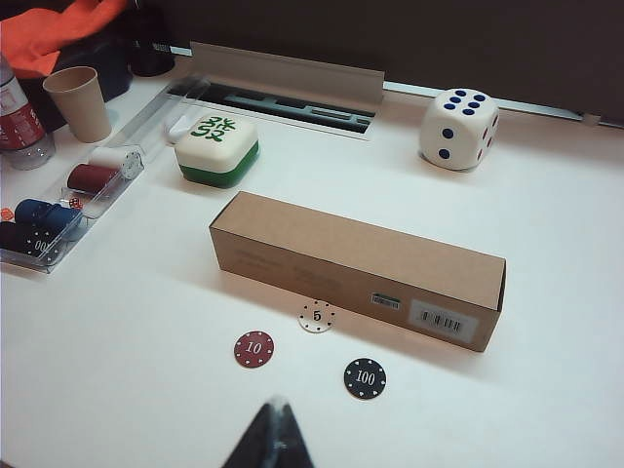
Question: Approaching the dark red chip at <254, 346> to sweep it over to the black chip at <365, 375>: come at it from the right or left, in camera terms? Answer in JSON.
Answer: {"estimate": "left"}

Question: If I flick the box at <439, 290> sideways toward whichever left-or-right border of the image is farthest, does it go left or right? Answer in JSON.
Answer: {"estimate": "left"}

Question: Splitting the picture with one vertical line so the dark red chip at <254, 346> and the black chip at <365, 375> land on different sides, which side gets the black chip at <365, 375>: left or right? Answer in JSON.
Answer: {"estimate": "right"}

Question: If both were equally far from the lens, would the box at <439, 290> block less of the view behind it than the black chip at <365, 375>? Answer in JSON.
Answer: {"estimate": "no"}

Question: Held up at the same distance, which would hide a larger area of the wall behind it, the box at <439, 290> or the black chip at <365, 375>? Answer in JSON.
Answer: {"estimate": "the box"}

